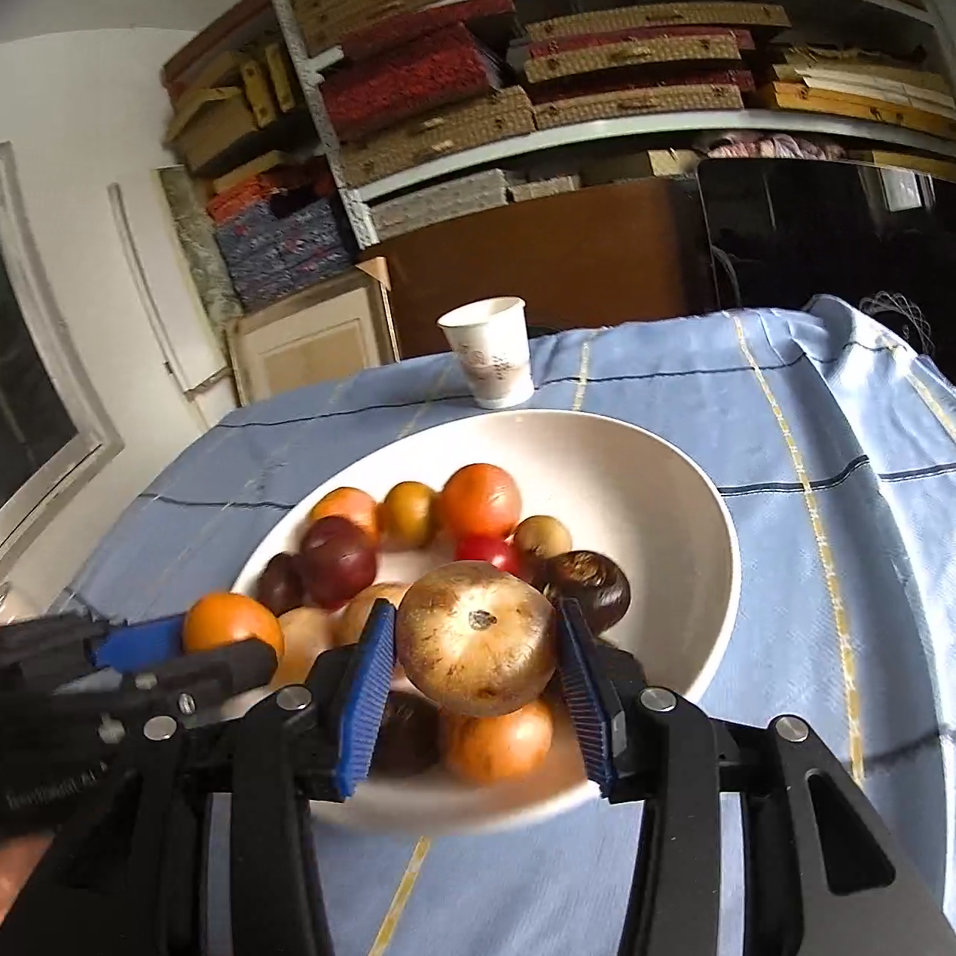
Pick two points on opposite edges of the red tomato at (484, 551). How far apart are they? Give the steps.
Real size ~ 3.2 cm
Edge pixels: (457, 544), (522, 561)
Size in pixels = sqrt((522 - 457)**2 + (561 - 544)**2) = 67 px
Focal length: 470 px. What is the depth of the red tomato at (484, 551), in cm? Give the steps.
Depth = focal length * real size / size in pixels = 470 * 3.2 / 67 = 22.4 cm
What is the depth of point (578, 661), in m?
0.10
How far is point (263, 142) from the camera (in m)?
1.13
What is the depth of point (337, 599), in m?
0.20
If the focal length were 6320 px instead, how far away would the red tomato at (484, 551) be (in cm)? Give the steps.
Depth = focal length * real size / size in pixels = 6320 * 3.2 / 67 = 301.9 cm
